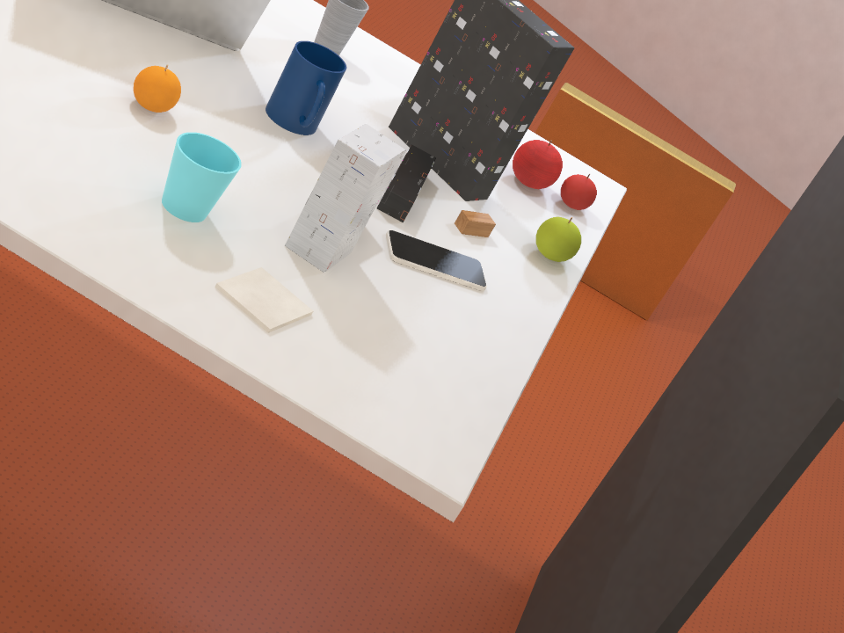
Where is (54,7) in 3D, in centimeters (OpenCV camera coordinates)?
(-54.9, -46.2, 232.2)

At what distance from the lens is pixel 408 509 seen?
311.9 centimetres

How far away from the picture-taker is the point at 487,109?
2.388 meters

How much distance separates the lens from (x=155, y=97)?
2168 millimetres

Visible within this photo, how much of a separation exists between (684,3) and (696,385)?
3.314 meters

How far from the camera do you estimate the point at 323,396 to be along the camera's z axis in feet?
6.058

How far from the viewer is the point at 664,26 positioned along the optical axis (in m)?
5.679

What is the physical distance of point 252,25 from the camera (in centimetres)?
243.4

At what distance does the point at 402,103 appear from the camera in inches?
98.33

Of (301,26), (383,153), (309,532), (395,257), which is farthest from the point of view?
(309,532)

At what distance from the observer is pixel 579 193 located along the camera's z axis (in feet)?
8.411

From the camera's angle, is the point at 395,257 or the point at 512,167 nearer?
the point at 395,257

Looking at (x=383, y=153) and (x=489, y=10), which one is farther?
(x=489, y=10)

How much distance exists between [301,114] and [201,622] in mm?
886

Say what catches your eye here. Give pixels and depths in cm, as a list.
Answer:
- block (475, 223): 234.1 cm
- mug (305, 88): 231.4 cm

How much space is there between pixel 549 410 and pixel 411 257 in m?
1.536

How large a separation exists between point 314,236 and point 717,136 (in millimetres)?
3794

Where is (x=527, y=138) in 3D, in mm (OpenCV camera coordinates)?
(188, -315, 2751)
